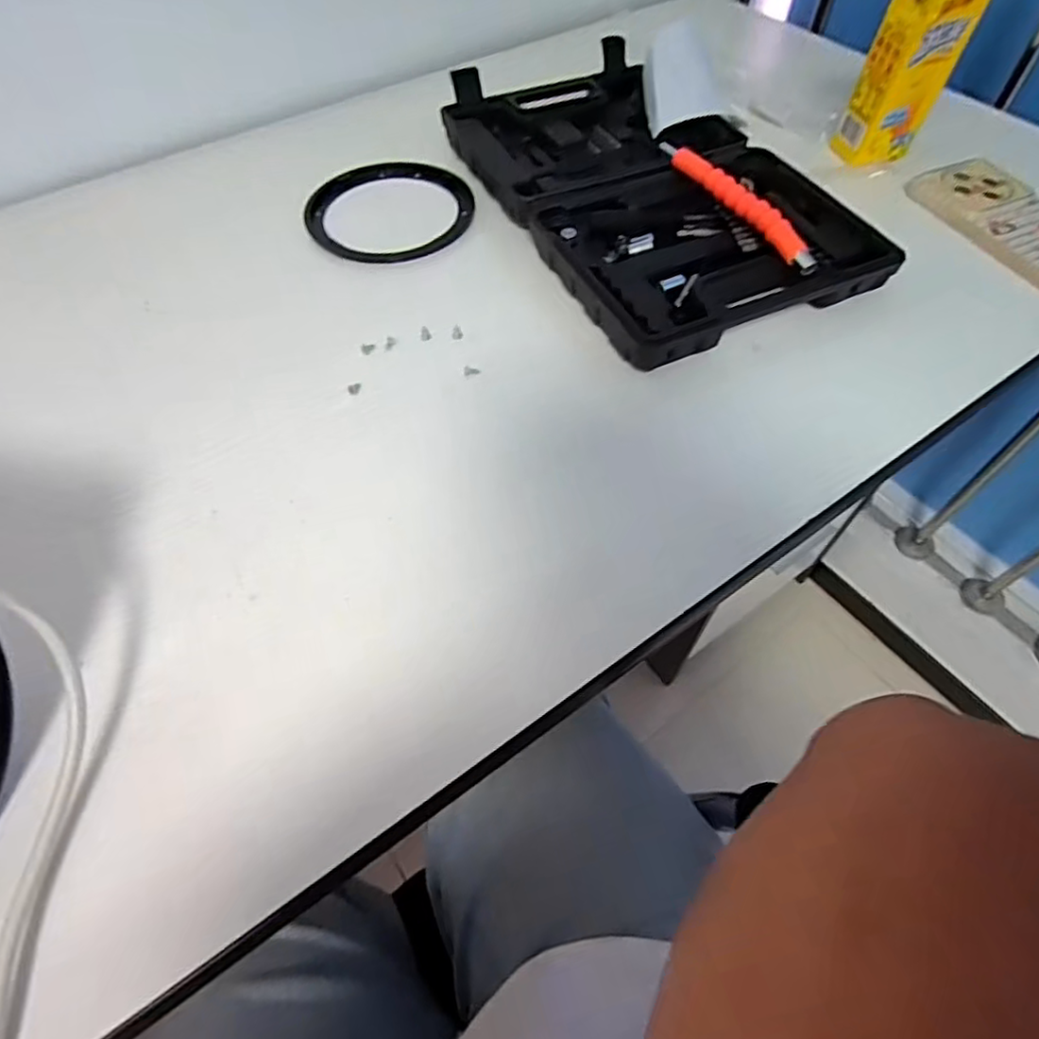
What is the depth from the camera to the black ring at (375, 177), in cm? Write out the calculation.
Edge pixels: (303, 219), (475, 208)
Real size across the view ~ 13.8 cm
Size in the image = sqrt((475 - 303)**2 + (219 - 208)**2) = 172 px
Focal length ~ 630 px
Depth = focal length * real size / size in the image = 630 * 13.8 / 172 = 50.5 cm
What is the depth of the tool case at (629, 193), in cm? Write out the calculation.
Edge pixels: (452, 74), (902, 262)
Real size across the view ~ 38.1 cm
Size in the image = sqrt((902 - 452)**2 + (262 - 74)**2) = 488 px
Depth = focal length * real size / size in the image = 630 * 38.1 / 488 = 49.2 cm
